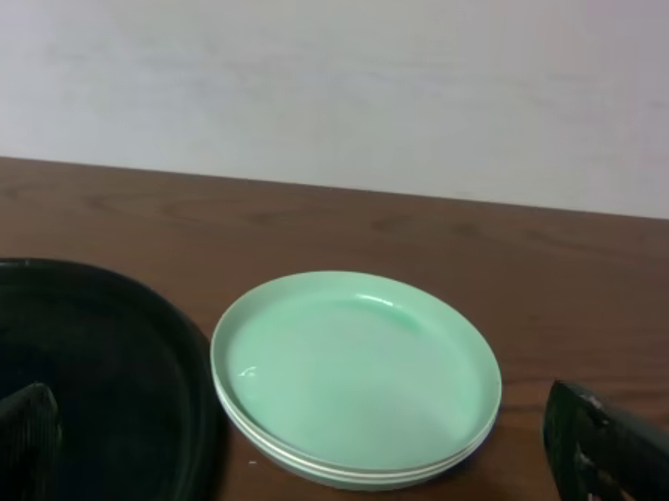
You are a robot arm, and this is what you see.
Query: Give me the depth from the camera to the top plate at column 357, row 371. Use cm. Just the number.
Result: 33.7
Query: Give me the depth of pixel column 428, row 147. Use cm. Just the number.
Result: 58.8
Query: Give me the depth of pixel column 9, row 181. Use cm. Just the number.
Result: 57.3
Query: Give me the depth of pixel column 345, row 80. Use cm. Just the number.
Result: 55.6
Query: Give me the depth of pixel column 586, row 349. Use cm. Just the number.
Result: 39.0
